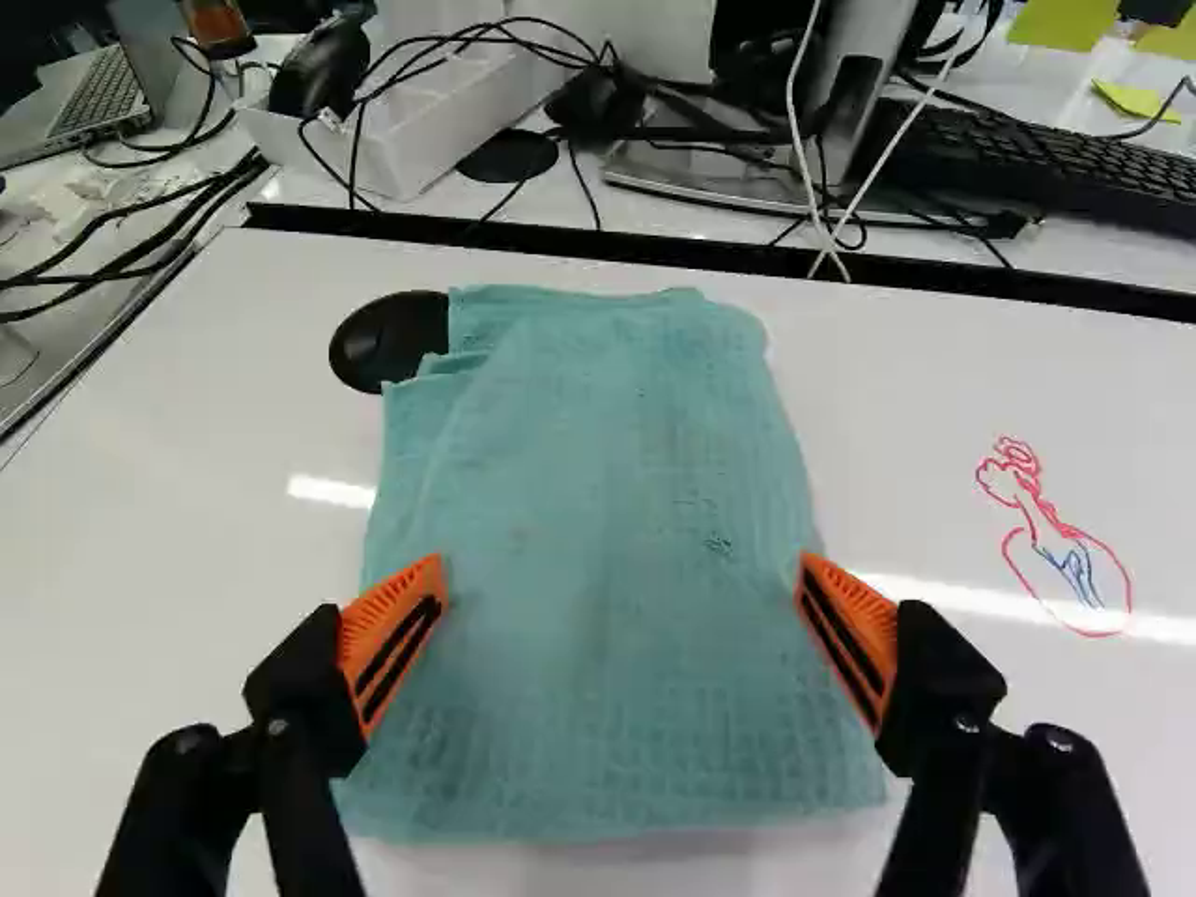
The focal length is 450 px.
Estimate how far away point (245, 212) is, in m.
0.368
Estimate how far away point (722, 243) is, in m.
0.320
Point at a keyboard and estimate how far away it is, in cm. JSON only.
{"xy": [978, 154], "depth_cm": 32.3}
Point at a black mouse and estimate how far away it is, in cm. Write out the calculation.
Pixel: (322, 73)
Edges: (288, 55), (360, 82)
Span in pixels = √((360 − 288)² + (82 − 55)²) = 77 px
Physical span ≈ 6.1 cm
Depth = focal length × physical span ÷ span in pixels = 450 × 6.1 ÷ 77 = 35.6 cm
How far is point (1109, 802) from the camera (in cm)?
8.4
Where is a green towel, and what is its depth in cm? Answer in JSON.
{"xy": [621, 677], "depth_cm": 16.7}
